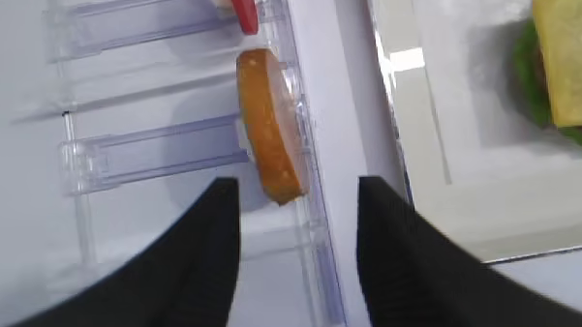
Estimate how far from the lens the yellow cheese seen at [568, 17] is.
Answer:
28.5 centimeters
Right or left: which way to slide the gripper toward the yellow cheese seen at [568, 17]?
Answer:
right
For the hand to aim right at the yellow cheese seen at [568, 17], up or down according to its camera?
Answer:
up
